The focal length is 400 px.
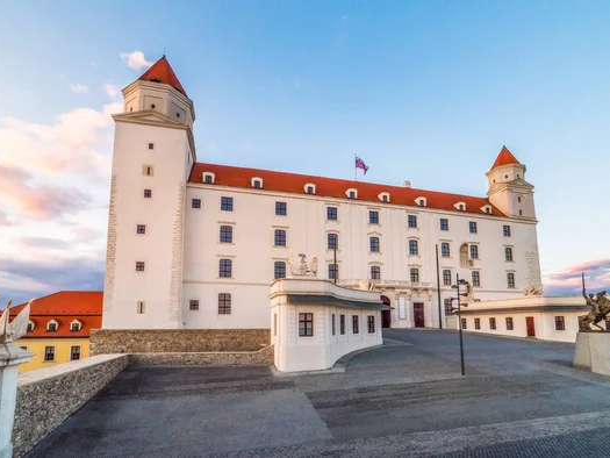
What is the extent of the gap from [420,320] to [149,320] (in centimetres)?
2590

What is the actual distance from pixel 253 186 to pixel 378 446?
1196 inches

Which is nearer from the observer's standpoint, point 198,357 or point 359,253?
point 198,357

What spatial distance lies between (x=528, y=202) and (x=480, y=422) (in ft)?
142

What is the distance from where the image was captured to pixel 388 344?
27.1 meters

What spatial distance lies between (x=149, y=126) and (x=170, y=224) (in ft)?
28.2

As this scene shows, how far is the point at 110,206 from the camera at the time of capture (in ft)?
103

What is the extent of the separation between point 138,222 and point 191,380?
17742 millimetres

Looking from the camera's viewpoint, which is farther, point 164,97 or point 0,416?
point 164,97

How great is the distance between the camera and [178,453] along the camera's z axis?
968cm

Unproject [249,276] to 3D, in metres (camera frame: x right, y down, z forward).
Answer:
(-4.90, 4.14, 35.05)

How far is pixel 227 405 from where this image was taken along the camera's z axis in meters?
13.7

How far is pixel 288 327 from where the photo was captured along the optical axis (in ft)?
63.9

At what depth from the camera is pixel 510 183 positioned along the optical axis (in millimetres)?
46985

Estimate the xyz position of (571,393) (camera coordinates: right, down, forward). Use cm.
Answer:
(974, 602, 1453)

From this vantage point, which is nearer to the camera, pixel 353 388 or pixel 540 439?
pixel 540 439

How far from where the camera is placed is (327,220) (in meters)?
39.1

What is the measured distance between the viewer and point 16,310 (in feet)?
127

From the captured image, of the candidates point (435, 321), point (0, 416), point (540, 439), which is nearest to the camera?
point (0, 416)

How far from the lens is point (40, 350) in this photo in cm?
3554

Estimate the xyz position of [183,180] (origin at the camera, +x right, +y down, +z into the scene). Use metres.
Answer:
(-10.14, -4.01, 33.17)

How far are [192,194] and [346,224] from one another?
49.5ft

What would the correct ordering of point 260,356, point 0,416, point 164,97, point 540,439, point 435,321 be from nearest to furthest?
point 0,416, point 540,439, point 260,356, point 164,97, point 435,321
